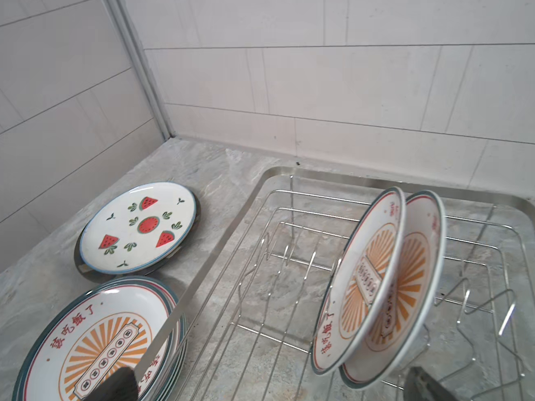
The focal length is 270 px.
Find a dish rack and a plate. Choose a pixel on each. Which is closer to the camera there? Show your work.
Dish rack: pixel (248, 400), depth ~ 30.4 cm
Plate: pixel (395, 329), depth ~ 19.8 cm
Depths: 19.8 < 30.4
Closer to the camera: plate
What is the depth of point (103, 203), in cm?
59.7
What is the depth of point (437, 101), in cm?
43.3
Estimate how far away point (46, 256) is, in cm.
51.6
